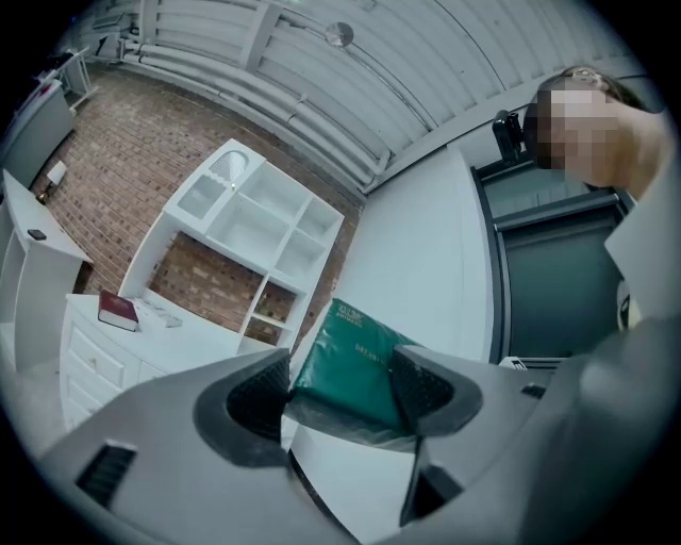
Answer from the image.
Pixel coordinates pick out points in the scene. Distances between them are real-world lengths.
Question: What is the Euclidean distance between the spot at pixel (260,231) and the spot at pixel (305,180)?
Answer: I get 73.6 cm.

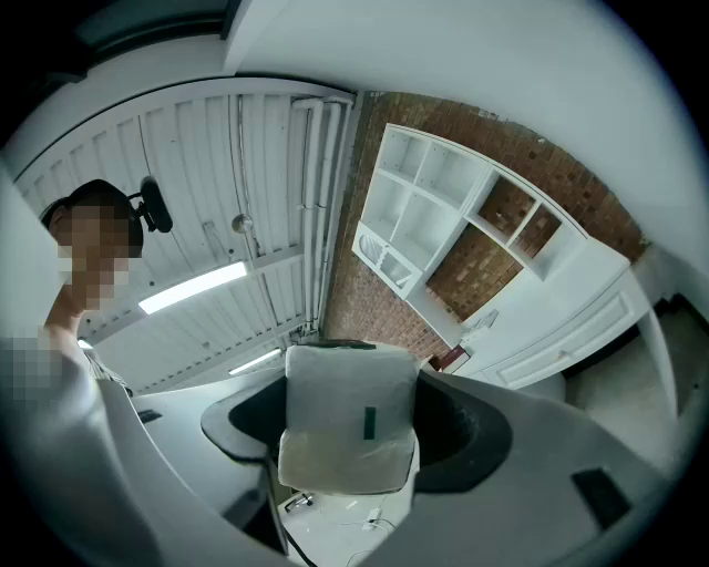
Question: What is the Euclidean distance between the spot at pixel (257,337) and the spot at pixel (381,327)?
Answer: I get 262.5 cm.

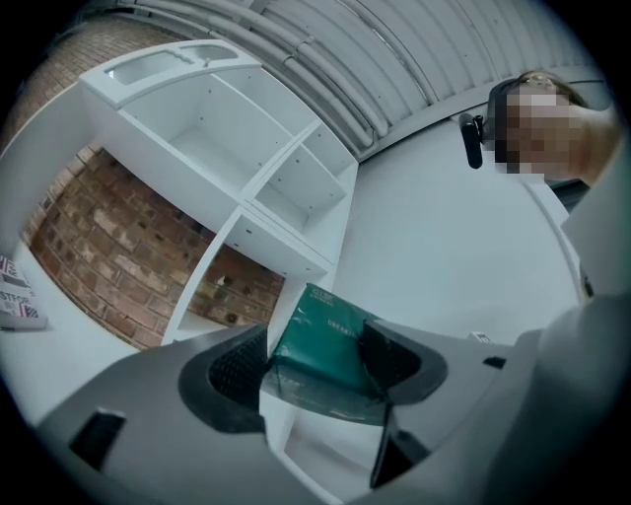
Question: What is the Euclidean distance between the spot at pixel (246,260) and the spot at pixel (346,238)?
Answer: I get 67.2 cm.

